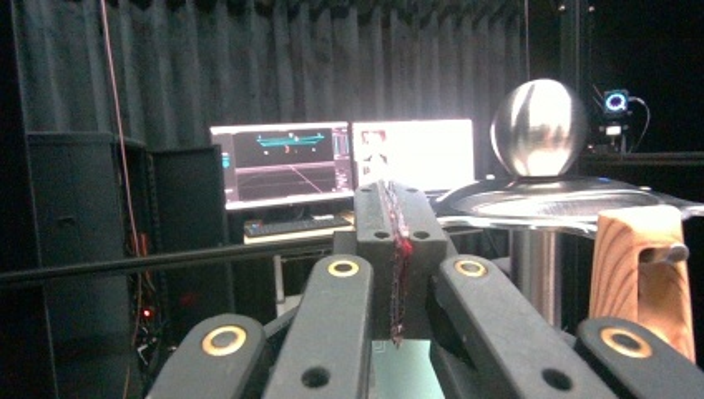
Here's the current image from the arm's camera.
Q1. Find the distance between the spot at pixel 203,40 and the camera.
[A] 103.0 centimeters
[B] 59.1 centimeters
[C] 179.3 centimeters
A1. C

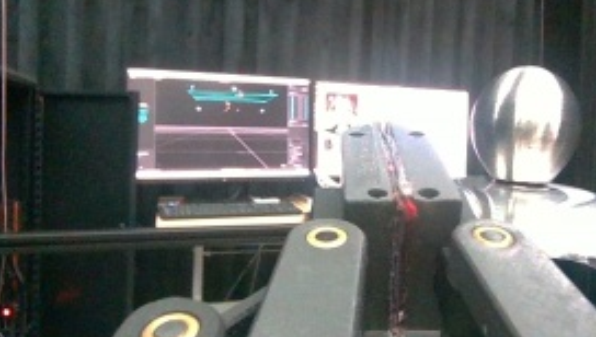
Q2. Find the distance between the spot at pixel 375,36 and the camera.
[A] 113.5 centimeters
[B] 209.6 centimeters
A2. B

